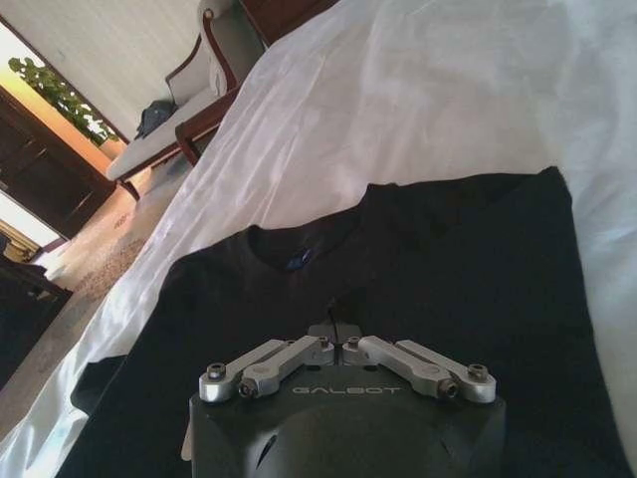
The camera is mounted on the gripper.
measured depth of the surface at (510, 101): 38.2 centimeters
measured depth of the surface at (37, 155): 411.2 centimeters
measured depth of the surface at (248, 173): 65.3 centimeters
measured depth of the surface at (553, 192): 27.7 centimeters
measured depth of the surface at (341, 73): 71.0 centimeters
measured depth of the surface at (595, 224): 25.6 centimeters
